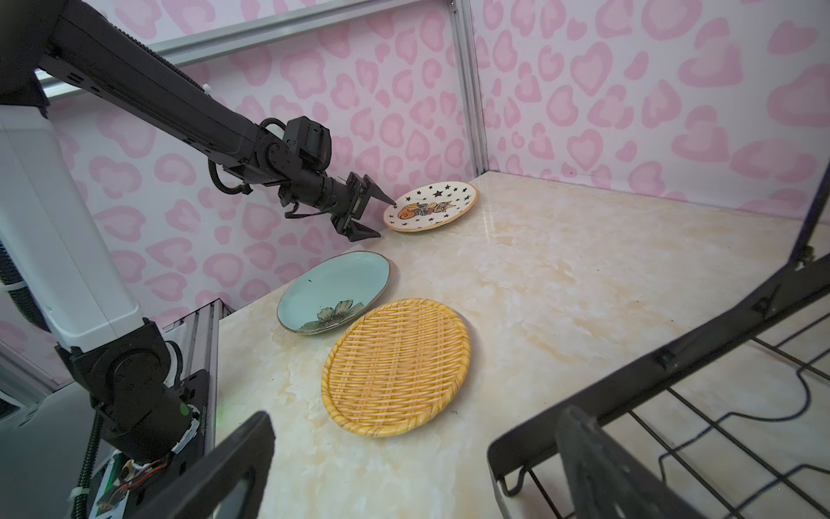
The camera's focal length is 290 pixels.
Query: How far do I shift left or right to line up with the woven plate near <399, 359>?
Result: Left 1.3 centimeters
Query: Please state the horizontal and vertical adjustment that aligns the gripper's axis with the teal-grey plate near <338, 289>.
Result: Left 12.4 centimeters; down 18.3 centimeters
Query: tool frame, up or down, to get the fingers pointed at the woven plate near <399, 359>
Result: Down
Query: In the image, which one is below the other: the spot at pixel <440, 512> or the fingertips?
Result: The spot at pixel <440, 512>
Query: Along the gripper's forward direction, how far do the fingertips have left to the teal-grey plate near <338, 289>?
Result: About 37.3 centimeters
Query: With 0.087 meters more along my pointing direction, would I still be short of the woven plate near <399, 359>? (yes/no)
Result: Yes
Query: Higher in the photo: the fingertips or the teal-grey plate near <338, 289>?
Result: The teal-grey plate near <338, 289>
